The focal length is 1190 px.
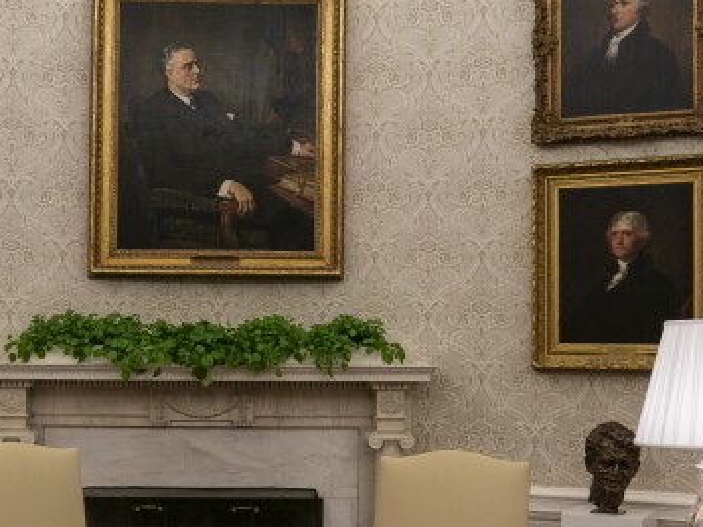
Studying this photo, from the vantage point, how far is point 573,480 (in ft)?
20.0

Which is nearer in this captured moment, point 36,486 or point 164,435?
point 36,486

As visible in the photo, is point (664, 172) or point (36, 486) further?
point (664, 172)

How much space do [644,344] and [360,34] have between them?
2.17m

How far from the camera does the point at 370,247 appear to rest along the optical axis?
6.36 meters

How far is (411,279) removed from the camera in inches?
249

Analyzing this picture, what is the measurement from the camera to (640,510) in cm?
578

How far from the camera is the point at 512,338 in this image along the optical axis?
6227 mm

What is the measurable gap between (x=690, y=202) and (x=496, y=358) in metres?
1.20

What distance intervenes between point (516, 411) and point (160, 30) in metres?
2.72

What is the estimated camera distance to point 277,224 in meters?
6.32

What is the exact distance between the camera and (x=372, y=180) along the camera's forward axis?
6.39 m

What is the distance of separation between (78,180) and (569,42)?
8.60 ft

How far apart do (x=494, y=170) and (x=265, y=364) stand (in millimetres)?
1572

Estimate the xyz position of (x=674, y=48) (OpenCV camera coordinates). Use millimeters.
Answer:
(1543, -1033, 6028)

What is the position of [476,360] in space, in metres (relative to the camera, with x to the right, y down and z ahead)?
(0.64, 0.50, 6.26)

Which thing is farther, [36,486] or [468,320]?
[468,320]

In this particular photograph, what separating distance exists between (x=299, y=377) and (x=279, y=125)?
4.48 ft

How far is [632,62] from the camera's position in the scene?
610 centimetres

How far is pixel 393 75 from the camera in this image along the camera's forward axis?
21.1ft

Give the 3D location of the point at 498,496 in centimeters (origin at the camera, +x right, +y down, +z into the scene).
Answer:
(56, 90, 463)
